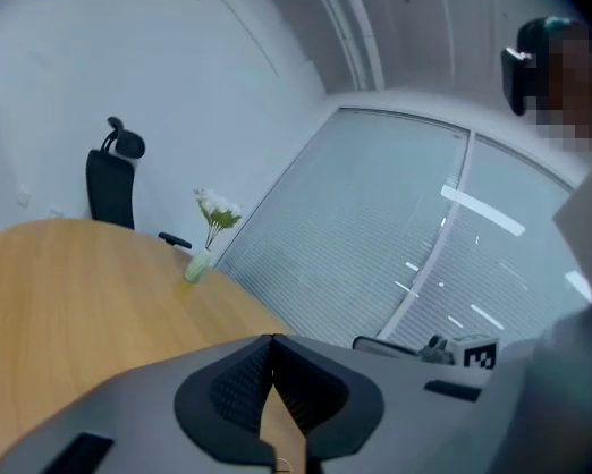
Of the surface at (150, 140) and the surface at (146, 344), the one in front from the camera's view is the surface at (146, 344).
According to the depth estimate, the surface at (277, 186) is 129.0cm from the camera.
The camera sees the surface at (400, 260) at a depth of 74.0cm.
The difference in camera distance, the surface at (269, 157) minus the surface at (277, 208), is 25.2cm.
